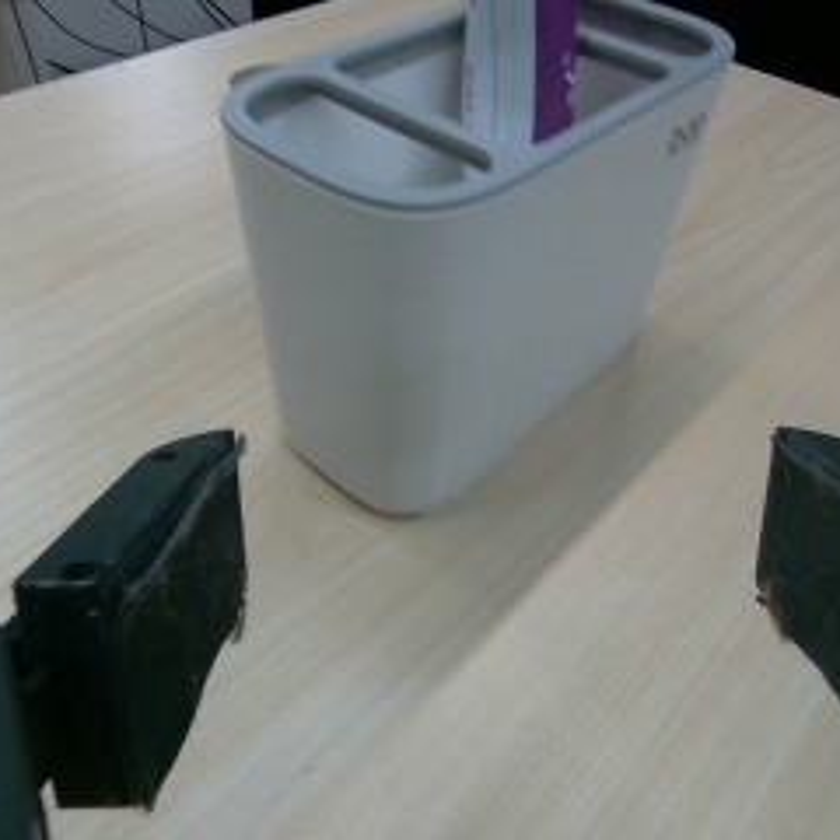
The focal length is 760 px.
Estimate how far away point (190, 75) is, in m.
0.457
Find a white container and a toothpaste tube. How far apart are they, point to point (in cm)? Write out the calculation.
White container: at (456, 253), depth ≈ 16.3 cm
Toothpaste tube: at (533, 106), depth ≈ 22.3 cm
Offset across the image ≈ 6.1 cm
Depth offset = 22.3 − 16.3 = 6.0 cm
Total distance = √(offset across the image² + depth offset²) = √(6.1² + 6.0²) = 8.6 cm
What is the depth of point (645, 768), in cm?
18.8
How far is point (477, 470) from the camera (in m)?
0.241
